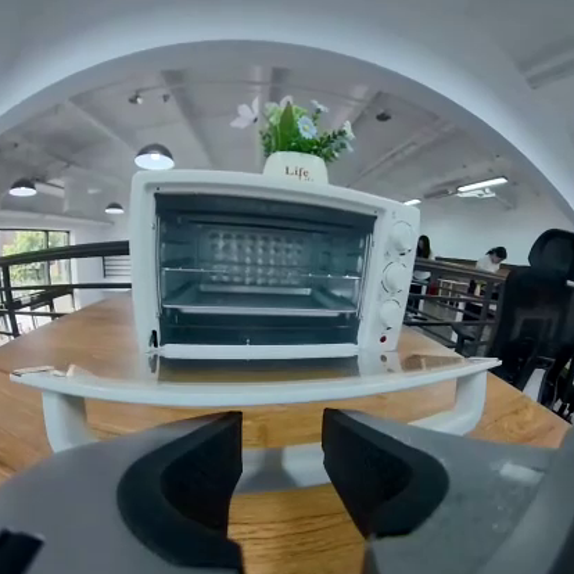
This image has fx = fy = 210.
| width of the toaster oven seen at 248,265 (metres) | 0.250 |
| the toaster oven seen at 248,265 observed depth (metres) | 0.503 |
